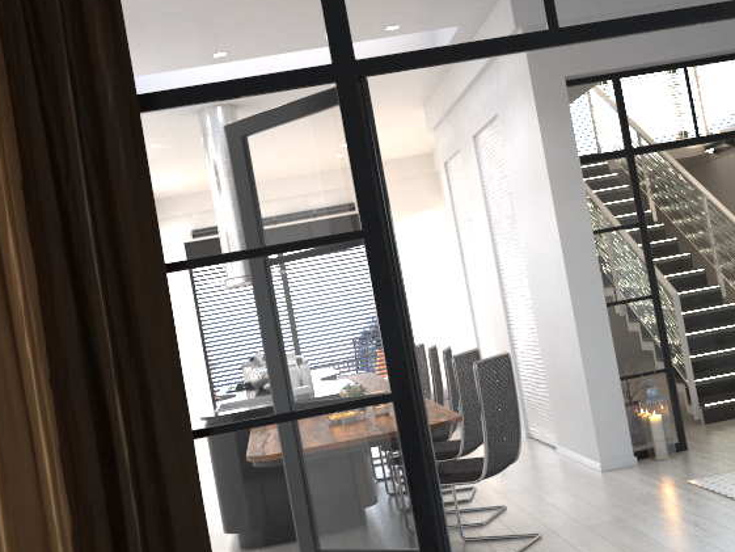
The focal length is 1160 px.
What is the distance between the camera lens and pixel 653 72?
821 cm

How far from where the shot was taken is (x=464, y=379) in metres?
6.95

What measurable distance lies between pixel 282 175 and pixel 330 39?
17.6 inches

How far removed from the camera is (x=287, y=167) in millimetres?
3599

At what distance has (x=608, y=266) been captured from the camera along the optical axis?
814cm

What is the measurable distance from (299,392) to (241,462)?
0.27 m

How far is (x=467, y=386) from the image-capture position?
22.9ft

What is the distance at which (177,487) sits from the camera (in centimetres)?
313

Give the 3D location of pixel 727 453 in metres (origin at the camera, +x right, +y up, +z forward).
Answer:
(2.41, -1.18, 7.73)

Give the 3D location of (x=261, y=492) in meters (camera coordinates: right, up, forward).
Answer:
(-0.32, -0.66, 3.55)

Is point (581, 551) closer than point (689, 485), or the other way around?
point (581, 551)

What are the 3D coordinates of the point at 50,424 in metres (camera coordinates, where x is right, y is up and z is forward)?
(-0.87, -0.41, 3.21)

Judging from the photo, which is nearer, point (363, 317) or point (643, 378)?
point (363, 317)

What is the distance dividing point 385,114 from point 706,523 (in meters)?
7.23

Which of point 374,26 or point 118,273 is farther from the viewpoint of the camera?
point 374,26

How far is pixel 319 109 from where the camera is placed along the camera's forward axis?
3.61 m

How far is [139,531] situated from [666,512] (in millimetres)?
3920

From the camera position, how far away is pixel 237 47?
3.60 metres

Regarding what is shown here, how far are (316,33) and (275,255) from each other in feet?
2.30

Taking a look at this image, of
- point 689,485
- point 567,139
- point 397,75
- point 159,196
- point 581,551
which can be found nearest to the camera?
point 159,196

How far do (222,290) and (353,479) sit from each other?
2.32 feet

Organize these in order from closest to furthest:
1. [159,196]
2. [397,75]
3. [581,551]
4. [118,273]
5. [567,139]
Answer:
[118,273]
[159,196]
[581,551]
[567,139]
[397,75]

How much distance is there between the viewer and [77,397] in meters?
3.19
